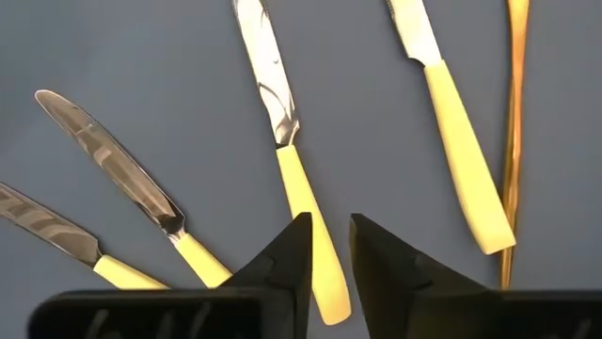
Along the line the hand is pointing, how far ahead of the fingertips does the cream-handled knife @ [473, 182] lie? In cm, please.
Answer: 5.6 cm
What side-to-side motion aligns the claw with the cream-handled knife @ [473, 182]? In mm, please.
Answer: 82 mm right
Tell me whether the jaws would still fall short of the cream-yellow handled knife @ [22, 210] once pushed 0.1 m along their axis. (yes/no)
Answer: no
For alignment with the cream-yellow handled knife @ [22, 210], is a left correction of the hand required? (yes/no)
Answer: yes
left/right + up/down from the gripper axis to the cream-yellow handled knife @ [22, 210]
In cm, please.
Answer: 16.9 cm left and 2.3 cm down
